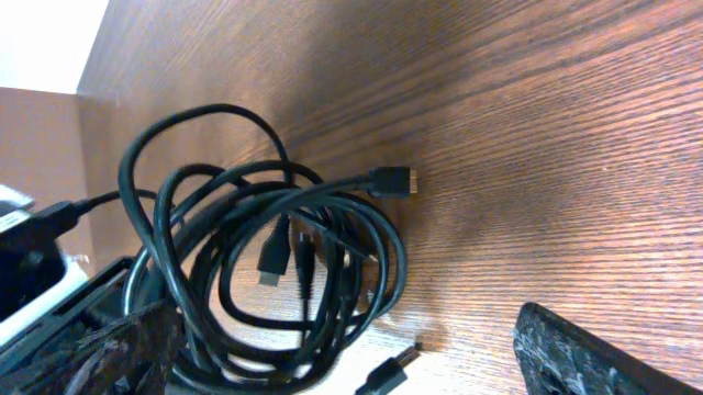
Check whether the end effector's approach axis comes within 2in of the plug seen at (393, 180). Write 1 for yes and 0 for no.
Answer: 1
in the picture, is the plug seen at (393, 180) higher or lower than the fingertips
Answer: higher
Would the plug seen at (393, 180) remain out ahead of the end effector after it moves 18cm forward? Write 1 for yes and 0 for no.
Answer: 0
